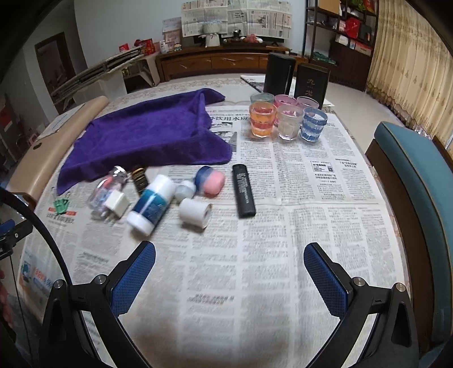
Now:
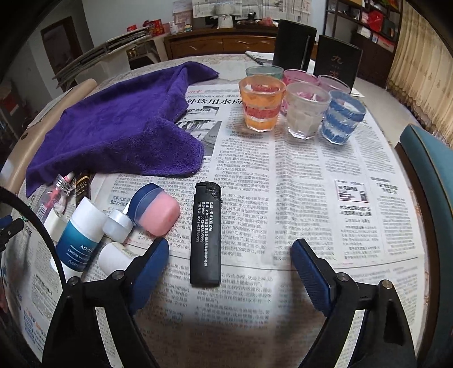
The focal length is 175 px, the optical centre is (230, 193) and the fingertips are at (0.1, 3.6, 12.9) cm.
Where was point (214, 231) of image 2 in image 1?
[249, 187]
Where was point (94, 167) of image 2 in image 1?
[147, 161]
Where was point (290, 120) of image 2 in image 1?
[280, 129]
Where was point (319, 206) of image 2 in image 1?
[302, 174]
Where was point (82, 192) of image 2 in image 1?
[141, 178]
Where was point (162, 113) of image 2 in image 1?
[202, 126]
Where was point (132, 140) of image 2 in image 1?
[187, 141]
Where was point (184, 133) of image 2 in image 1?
[219, 138]
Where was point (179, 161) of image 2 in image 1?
[218, 155]
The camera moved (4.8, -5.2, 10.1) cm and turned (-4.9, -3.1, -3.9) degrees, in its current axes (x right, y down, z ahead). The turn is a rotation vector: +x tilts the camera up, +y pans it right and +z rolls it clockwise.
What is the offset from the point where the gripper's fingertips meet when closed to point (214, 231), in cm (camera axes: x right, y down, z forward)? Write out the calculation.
Match in image 1: (249, 187)
Lens distortion: small
Without the rotation = (249, 187) rotated by (4.9, 3.1, 3.9) degrees = (260, 173)
Parallax in y = 173 − 231 = -58 px
Pixels from centre = 173 − 193 = -20 px
Depth = (focal length × move down − pixels from centre × move ahead) / parallax = (175 × (-5.2) − (-20) × 10.1) / (-58) = (-910 − (-202)) / (-58) = -708 / (-58) = 12.2 cm
Right of the camera = (x − centre x) × depth / focal length = (214 − 230) × 12.2 / 175 = -1.1 cm
Down from the camera = (y − centre y) × depth / focal length = (231 − 193) × 12.2 / 175 = 2.6 cm
From the fingertips = (right, down, depth) − fingertips = (-1.1, 2.6, 12.2) − (0.1, 3.6, 12.9) = (-1.2, -1.0, -0.7) cm
Between the fingers? maybe
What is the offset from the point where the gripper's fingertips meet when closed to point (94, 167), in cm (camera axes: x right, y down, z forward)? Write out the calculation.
Match in image 1: (147, 161)
Lens distortion: too large to triangulate
Estimated depth ≈ 16.0 cm
Right of the camera ≈ -16.2 cm
Down from the camera ≈ -3.1 cm
From the fingertips = (right, down, depth) − fingertips = (-16.2, -3.1, 16.0) − (0.1, 3.6, 12.9) = (-16.3, -6.7, 3.1) cm
Between the fingers? no
